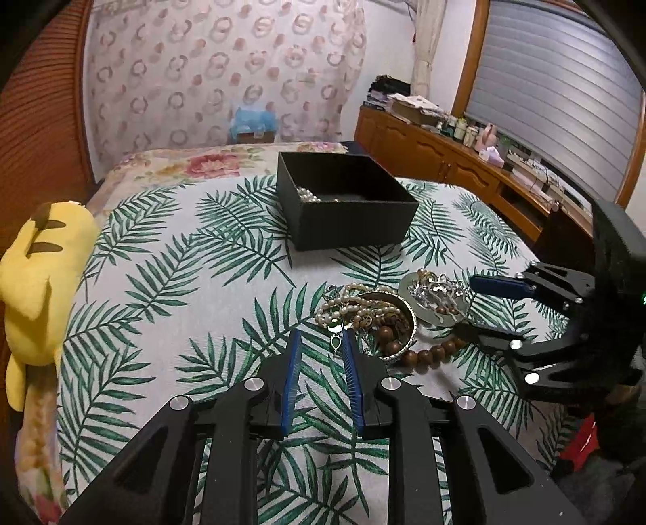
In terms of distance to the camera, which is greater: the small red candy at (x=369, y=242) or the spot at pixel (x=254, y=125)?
I don't see a small red candy.
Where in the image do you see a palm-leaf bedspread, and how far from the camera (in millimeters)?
(x=194, y=283), 195 mm
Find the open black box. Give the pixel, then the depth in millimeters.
(x=347, y=202), 213 mm
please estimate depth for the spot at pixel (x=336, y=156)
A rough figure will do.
approximately 303 mm
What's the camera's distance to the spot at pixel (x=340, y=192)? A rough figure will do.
approximately 338 mm
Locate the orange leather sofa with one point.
There isn't an orange leather sofa in this view.
